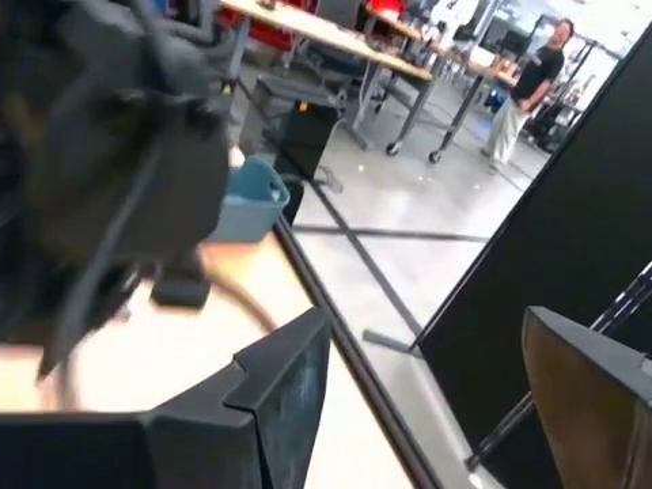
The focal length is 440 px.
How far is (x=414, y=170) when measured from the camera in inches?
150.44

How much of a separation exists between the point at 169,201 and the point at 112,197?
0.060ft

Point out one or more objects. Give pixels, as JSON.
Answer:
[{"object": "person", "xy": [531, 75]}, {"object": "teal tray", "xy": [254, 197]}]

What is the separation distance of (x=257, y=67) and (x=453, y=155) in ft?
7.079

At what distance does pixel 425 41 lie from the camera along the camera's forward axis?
3498 mm

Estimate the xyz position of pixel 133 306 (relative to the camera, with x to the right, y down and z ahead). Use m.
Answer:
(-0.210, 0.068, 0.506)

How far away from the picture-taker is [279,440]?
0.070 m

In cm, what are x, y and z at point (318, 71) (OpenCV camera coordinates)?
(-5.6, -150.8, 385.1)

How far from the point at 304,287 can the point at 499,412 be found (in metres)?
1.161

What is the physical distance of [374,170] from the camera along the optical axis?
11.425ft

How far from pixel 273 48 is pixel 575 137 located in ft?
10.355

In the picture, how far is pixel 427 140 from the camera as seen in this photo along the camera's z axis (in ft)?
15.206

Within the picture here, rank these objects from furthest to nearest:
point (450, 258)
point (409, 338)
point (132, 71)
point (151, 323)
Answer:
1. point (450, 258)
2. point (409, 338)
3. point (151, 323)
4. point (132, 71)

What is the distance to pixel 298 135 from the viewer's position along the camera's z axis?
270.4 cm

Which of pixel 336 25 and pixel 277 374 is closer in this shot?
pixel 277 374

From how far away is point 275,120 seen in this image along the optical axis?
2.577 m

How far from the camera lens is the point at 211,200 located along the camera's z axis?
0.174 m

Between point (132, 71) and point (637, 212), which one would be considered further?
point (637, 212)
